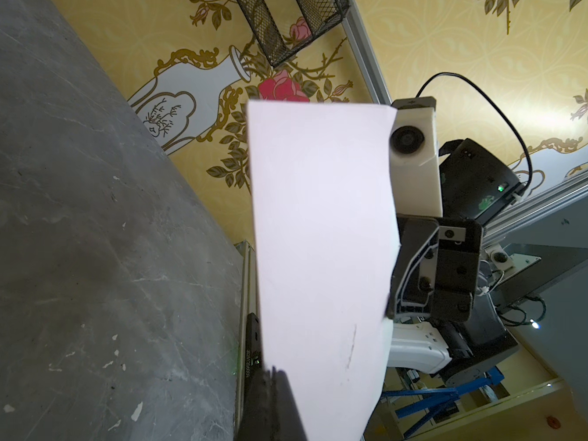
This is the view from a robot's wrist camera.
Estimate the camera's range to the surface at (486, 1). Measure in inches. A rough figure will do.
Around 23 inches.
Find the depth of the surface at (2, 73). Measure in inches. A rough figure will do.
Around 10 inches.
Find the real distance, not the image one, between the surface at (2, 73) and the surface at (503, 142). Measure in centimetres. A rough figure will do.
Around 86 centimetres.
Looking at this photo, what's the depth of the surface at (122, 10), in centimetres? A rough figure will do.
Around 49 centimetres.
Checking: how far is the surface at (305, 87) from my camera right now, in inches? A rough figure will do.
Around 23 inches.
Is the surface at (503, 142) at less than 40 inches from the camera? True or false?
True.
